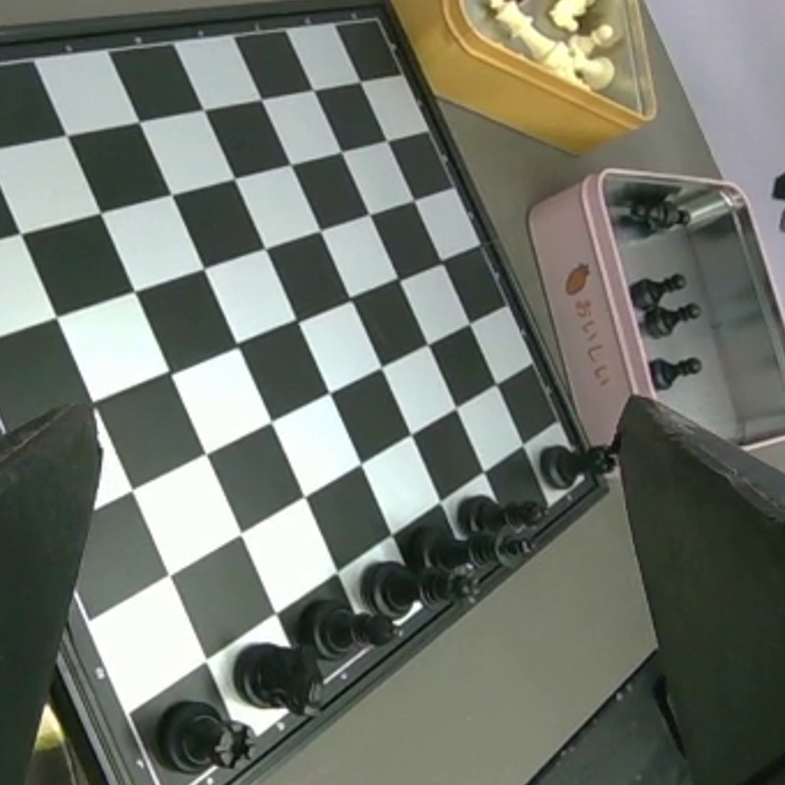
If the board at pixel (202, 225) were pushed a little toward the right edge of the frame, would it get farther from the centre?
no

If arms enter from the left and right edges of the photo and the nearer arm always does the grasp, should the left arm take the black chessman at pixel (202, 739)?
yes

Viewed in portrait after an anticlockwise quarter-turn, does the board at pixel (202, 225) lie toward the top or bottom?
bottom

